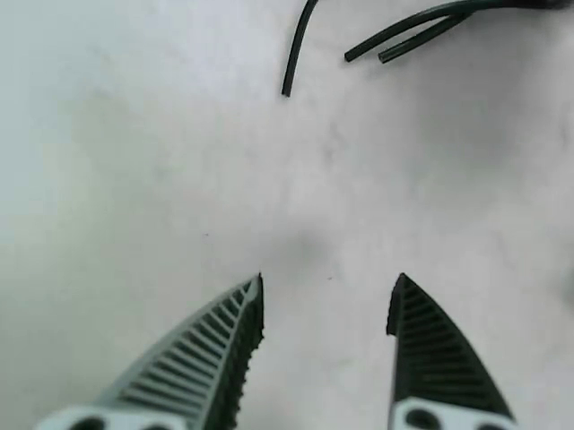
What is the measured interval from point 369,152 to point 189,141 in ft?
0.255

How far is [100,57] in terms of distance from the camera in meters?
0.190

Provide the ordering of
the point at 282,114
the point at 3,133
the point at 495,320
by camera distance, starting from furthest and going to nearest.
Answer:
the point at 3,133 → the point at 282,114 → the point at 495,320

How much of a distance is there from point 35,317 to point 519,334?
203mm

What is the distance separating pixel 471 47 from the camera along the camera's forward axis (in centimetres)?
16.2

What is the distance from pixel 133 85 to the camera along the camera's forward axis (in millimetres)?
185

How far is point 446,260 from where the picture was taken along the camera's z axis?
156 mm

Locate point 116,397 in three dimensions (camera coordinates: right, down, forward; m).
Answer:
(-0.035, 0.037, 0.082)

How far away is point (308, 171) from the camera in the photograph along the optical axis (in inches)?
6.62

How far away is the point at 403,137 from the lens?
163 millimetres

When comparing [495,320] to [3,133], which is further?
[3,133]

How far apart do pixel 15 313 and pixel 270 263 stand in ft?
0.400

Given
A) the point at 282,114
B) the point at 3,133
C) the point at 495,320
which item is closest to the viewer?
the point at 495,320

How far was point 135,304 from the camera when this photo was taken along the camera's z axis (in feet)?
0.579

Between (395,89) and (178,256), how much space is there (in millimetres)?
114

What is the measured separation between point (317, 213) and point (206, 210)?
4.8 centimetres

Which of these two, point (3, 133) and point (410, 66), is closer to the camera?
point (410, 66)

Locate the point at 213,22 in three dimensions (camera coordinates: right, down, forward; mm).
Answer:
(-33, -86, 181)

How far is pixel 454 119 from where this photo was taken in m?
0.160

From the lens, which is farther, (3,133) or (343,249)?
(3,133)

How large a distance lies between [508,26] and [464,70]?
0.024 meters

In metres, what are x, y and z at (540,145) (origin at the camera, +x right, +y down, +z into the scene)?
(0.096, -0.026, 0.154)

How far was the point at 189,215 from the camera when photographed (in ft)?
0.576
